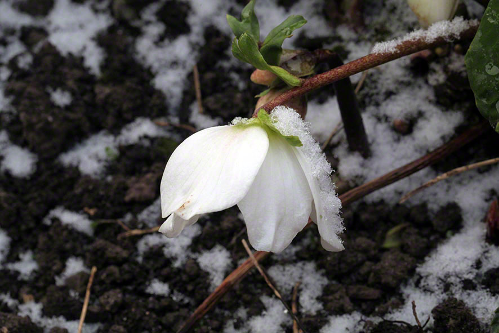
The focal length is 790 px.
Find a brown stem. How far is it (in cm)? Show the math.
Position in the image: (363, 66)
Endpoints: (262, 106), (476, 25)
Span in the image = sqrt((476 - 262)^2 + (106 - 25)^2) = 229 px
Actual span ≈ 7.3 cm
Depth = focal length * actual span / span in the image = 790 * 7.3 / 229 = 25.2 cm
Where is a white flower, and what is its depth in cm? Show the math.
Position in the image: (254, 181)
Endpoints: (164, 171), (333, 189)
Span in the image = sqrt((333 - 164)^2 + (189 - 171)^2) = 170 px
Actual span ≈ 4.9 cm
Depth = focal length * actual span / span in the image = 790 * 4.9 / 170 = 22.8 cm
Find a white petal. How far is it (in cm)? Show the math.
Position in the image: (277, 199)
Endpoints: (269, 251), (285, 141)
Span in the image = sqrt((285 - 269)^2 + (251 - 141)^2) = 111 px
Actual span ≈ 3.2 cm
Depth = focal length * actual span / span in the image = 790 * 3.2 / 111 = 22.8 cm
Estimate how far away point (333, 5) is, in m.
0.360
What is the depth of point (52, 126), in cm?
35.3
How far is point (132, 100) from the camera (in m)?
0.362
